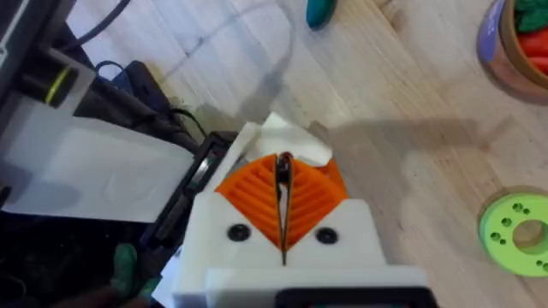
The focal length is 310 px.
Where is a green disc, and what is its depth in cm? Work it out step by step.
Pixel: (518, 208)
Opposite edges: (513, 193), (513, 272)
Apparent span = 272 - 193 = 79 px
Actual span ≈ 8.5 cm
Distance from the camera = focal length × actual span / apparent span = 310 × 8.5 / 79 = 33.4 cm
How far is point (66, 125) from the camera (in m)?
0.151
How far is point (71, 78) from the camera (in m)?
0.134
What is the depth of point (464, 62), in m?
0.348
